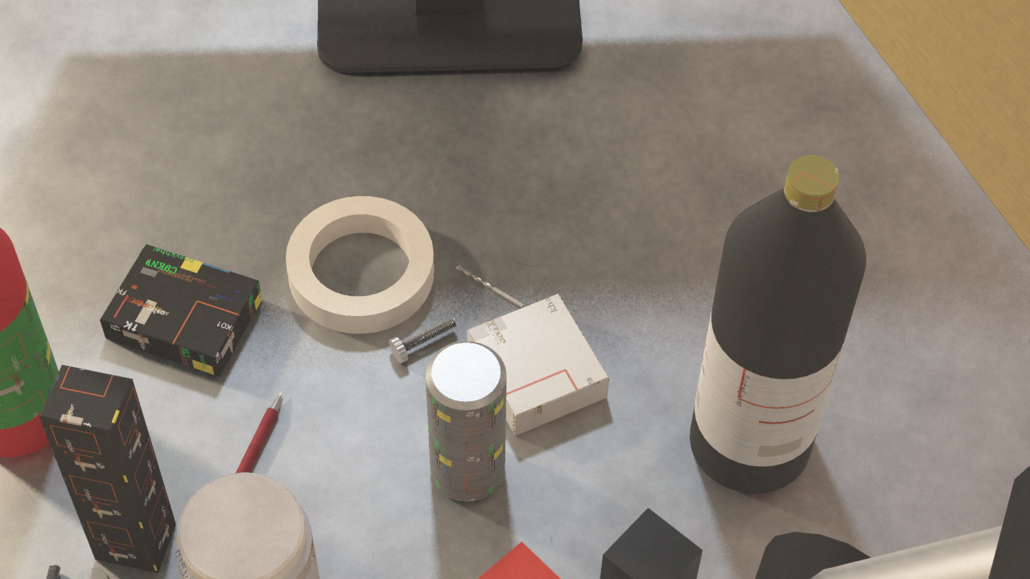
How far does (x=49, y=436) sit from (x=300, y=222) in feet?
1.10

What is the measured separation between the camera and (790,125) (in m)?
1.50

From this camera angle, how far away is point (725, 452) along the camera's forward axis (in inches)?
50.49

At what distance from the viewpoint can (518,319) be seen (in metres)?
1.36

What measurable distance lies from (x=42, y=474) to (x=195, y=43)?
412 millimetres

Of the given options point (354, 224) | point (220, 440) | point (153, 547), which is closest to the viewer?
point (153, 547)

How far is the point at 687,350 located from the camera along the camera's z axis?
138.3cm

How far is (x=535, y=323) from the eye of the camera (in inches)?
53.52

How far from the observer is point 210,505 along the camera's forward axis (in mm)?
1157

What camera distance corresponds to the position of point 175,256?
1392 millimetres

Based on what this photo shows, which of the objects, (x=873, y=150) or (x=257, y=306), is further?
(x=873, y=150)

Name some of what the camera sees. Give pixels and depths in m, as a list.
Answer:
- bolt (418, 339): 1.369 m
- box (182, 310): 1.365 m

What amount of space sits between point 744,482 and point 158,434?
42.0 cm

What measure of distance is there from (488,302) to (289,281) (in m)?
0.15

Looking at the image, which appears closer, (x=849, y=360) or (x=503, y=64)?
(x=849, y=360)

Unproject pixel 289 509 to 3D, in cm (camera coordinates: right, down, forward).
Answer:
(-14.0, 13.7, 115.6)

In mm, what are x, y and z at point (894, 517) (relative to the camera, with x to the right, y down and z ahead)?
(267, 160, 1306)

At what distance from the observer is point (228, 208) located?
4.759ft
